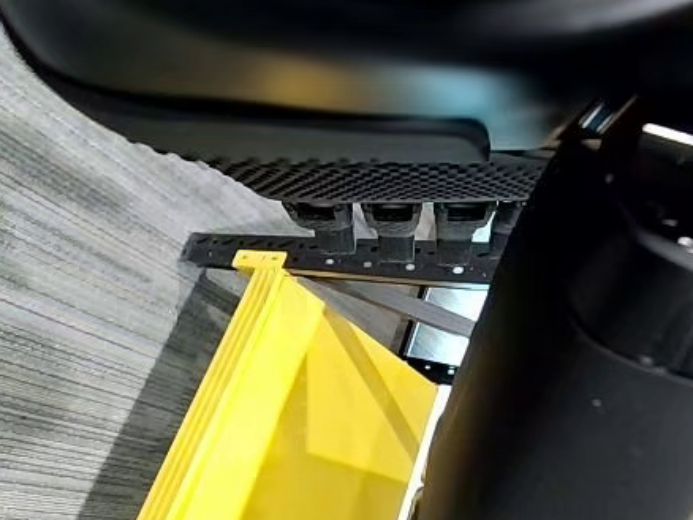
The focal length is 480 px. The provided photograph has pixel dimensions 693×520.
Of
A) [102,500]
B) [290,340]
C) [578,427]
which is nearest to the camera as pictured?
[578,427]

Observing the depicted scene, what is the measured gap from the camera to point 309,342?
1.884 ft

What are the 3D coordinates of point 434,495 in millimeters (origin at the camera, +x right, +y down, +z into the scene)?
(13, 36, 70)

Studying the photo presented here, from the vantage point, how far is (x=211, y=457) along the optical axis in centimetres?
48.4

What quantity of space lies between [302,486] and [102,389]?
0.304 metres

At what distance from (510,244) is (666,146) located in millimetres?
22

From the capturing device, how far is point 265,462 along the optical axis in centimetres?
53.1

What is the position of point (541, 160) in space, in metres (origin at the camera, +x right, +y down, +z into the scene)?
(0.033, -0.017, 0.077)

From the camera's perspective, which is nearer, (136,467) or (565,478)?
(565,478)

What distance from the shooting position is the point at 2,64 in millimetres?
585

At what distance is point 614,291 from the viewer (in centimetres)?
4.7

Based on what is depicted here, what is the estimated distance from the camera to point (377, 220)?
6.29 inches

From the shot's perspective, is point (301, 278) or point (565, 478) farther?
point (301, 278)

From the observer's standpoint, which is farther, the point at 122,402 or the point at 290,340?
the point at 122,402

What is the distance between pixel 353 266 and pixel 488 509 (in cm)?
45.6

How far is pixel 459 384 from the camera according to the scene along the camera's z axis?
0.069 m

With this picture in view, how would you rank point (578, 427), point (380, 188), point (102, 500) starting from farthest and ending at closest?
point (102, 500) > point (380, 188) > point (578, 427)

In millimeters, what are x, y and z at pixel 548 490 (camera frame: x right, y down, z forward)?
(26, 30, 56)

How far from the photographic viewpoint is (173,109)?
64mm

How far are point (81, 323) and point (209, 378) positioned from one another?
237 millimetres

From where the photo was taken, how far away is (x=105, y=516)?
705 mm

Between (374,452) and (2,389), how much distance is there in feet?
1.474

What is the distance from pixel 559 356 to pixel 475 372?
1.5cm
